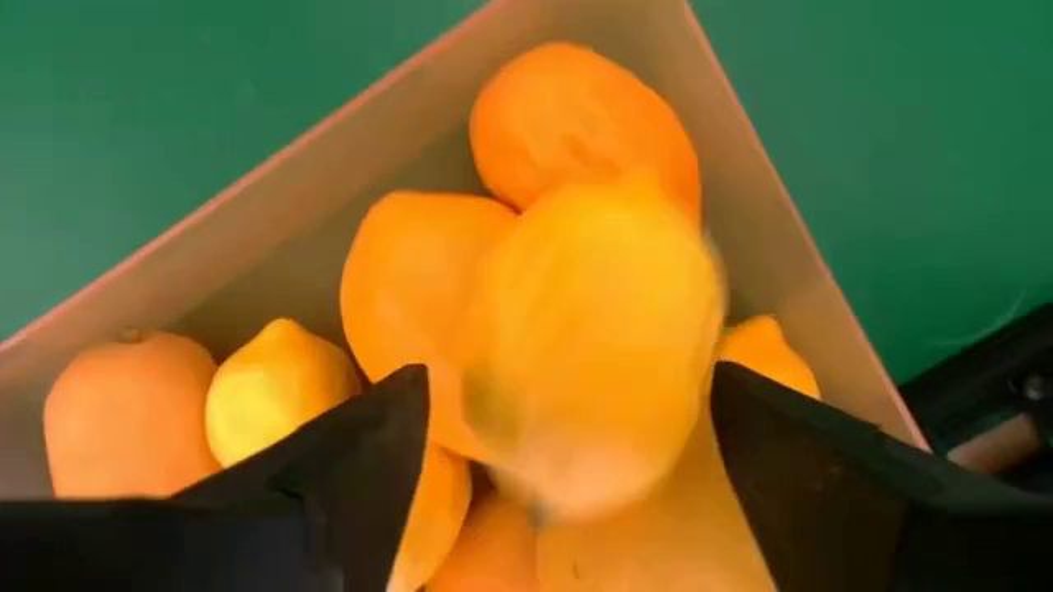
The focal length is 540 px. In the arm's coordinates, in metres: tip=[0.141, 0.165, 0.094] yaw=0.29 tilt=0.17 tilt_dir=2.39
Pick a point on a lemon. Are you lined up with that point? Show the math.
Lemon: pixel (593, 352)
Going straight down, the gripper lands at: (577, 377)
Offset right in the image ≈ 0.004 m
Offset up in the image ≈ 0.005 m
Image right, in the arm's axes = (cos(yaw), sin(yaw)) = (cos(0.29), sin(0.29)) = (0.958, 0.286)
Image up, in the arm's axes = (-sin(yaw), cos(yaw)) = (-0.286, 0.958)
Move = offset right × image right + offset up × image up = 0.004 × (0.958, 0.286) + 0.005 × (-0.286, 0.958) = (0.002, 0.006) m
New position = tip + move = (0.141, 0.165) + (0.002, 0.006) = (0.143, 0.171) m
Distance to move = √(0.002² + 0.006²) = 0.006 m
Lined up (within 0.02 m)? 0.006 < 0.02, so yes
